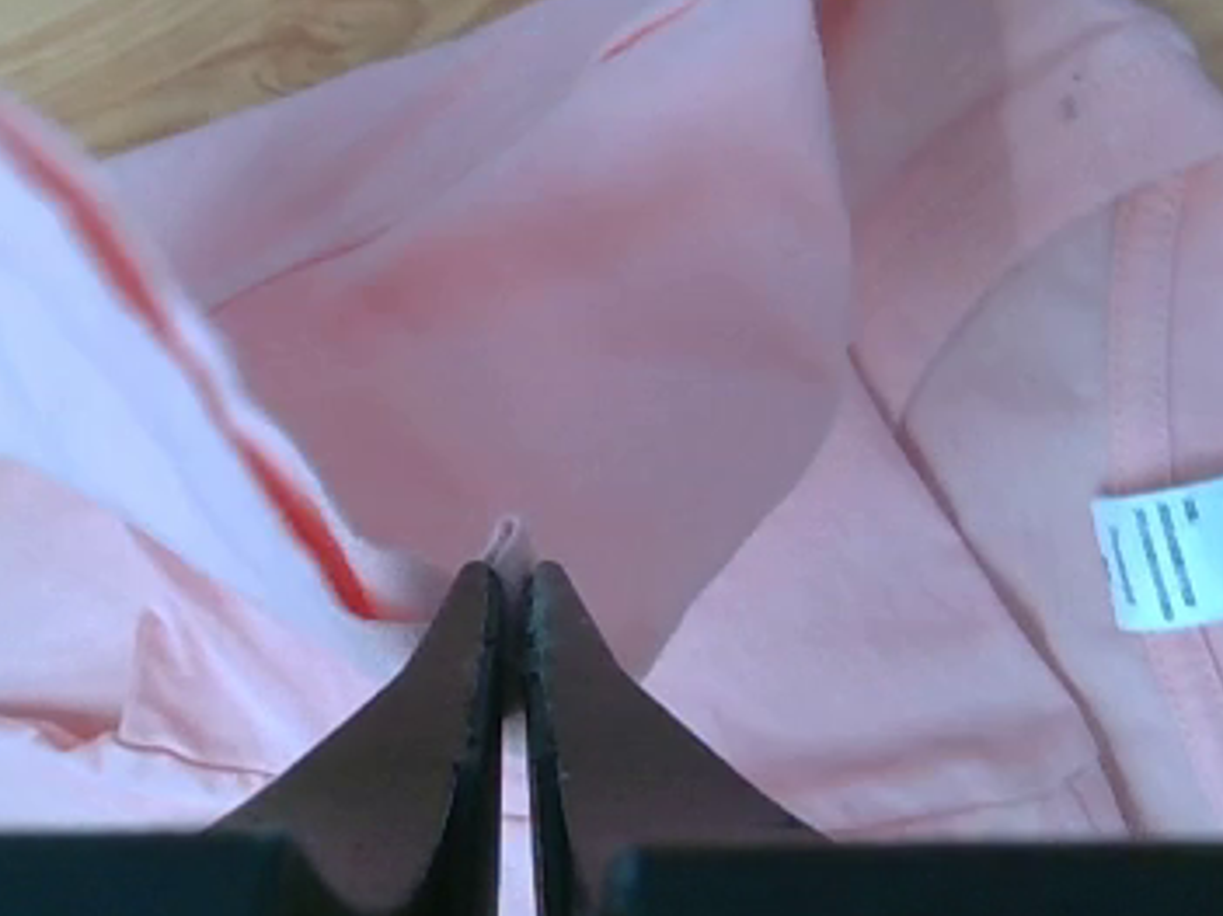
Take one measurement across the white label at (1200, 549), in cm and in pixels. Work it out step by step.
Physical span ≈ 2.5 cm
Edge pixels: (1188, 485), (1214, 622)
Span in the image = √((1214 - 1188)² + (622 - 485)²) = 139 px
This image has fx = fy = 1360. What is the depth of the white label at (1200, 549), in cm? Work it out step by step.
Depth = focal length × physical span / span in the image = 1360 × 2.5 / 139 = 24.5 cm
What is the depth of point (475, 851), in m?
0.074
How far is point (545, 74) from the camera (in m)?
0.282
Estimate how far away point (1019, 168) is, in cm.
25.2
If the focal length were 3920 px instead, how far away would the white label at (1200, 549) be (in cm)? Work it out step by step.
Depth = focal length × physical span / span in the image = 3920 × 2.5 / 139 = 70.5 cm
